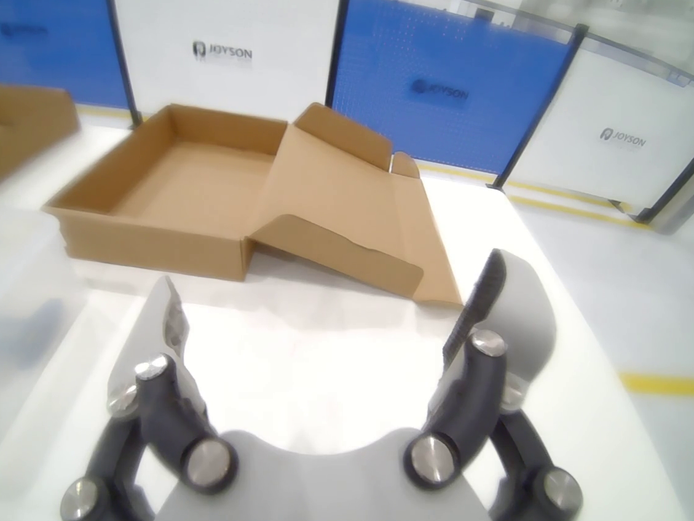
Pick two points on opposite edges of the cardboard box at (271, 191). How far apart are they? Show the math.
Physical size ≈ 49.0 cm
Endpoints: (90, 170), (429, 210)
Size in pixels = sqrt((429 - 90)^2 + (210 - 170)^2) = 341 px
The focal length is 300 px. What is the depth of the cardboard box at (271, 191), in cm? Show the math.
Distance from the camera = focal length * physical size / size in pixels = 300 * 49.0 / 341 = 43.1 cm
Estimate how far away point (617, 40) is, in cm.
173.3
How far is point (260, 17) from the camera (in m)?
1.82
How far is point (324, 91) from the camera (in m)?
2.09
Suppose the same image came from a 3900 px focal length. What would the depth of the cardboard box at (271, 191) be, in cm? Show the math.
Distance from the camera = focal length * physical size / size in pixels = 3900 * 49.0 / 341 = 560.4 cm
